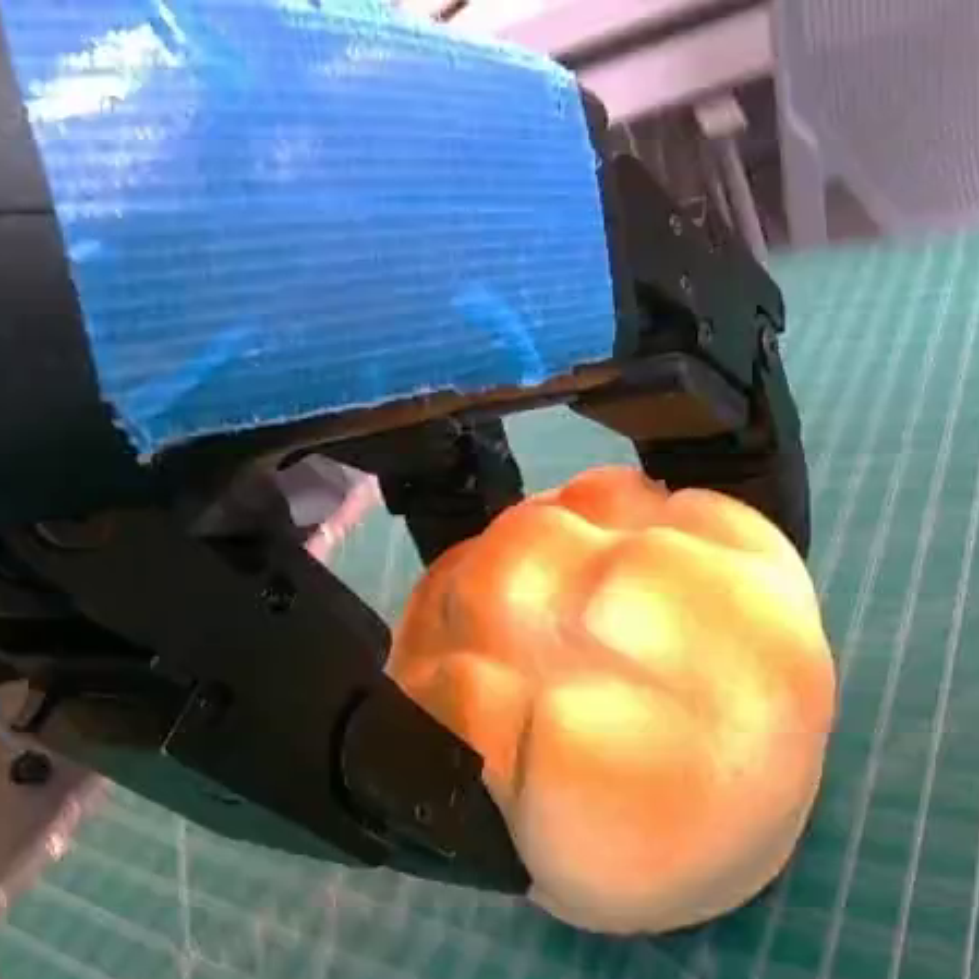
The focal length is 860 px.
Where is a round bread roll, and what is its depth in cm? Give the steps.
Location: (620, 642)
Edge pixels: (524, 502), (765, 884)
Span in the image = √((765 - 524)² + (884 - 502)²) = 452 px
Real span ≈ 6.6 cm
Depth = focal length · real span / span in the image = 860 · 6.6 / 452 = 12.6 cm
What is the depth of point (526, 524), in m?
0.122
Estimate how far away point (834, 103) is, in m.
0.769
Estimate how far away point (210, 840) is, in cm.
18.2
